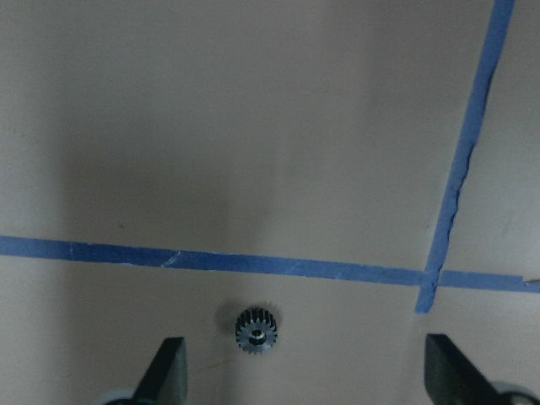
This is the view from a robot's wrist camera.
Input: What's the camera's distance to the spot at pixel [245, 249] in cm? Return JSON.
Output: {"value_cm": 19.8}
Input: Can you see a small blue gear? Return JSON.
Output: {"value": false}
